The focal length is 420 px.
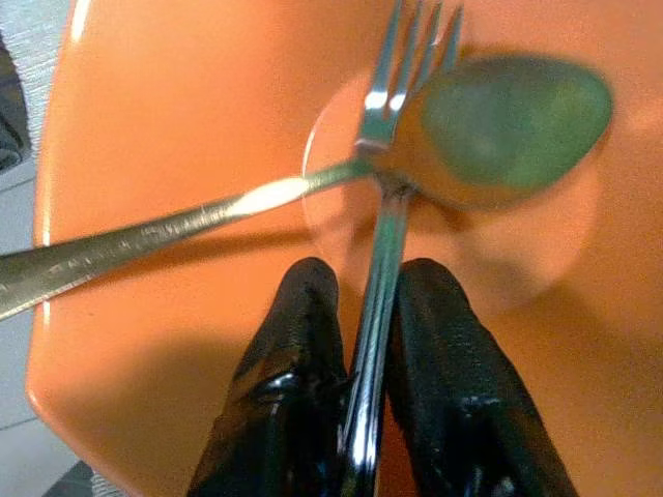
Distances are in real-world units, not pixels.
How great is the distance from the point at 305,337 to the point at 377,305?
2.0 centimetres

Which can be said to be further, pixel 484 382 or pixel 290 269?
pixel 290 269

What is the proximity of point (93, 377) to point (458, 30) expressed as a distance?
134 millimetres

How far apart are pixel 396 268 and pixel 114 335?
0.07 m

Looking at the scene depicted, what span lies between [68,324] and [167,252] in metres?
0.03

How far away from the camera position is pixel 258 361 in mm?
66

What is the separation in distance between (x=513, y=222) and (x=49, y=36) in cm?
18.0

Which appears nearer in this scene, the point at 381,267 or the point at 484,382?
the point at 484,382

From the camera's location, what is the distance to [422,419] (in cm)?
6.1

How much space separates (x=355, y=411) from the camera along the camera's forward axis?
0.07 m

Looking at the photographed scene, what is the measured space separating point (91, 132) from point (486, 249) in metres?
0.11

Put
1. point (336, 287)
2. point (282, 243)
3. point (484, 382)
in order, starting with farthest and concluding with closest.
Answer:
1. point (282, 243)
2. point (336, 287)
3. point (484, 382)

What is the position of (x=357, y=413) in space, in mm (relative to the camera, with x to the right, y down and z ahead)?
(5, 29, 72)

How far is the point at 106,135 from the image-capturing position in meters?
0.10

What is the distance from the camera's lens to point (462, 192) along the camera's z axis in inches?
4.62

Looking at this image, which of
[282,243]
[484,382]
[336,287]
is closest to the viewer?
[484,382]

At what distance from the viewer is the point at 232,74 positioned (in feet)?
0.37

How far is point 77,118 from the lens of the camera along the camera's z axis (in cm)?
9.6

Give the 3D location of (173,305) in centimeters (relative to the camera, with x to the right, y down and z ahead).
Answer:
(-3.9, 1.5, 10.5)

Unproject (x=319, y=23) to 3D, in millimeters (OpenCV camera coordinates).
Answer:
(-3, -62, 116)

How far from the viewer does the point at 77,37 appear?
3.71 inches

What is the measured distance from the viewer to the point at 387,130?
0.12m

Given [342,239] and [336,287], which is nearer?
[336,287]
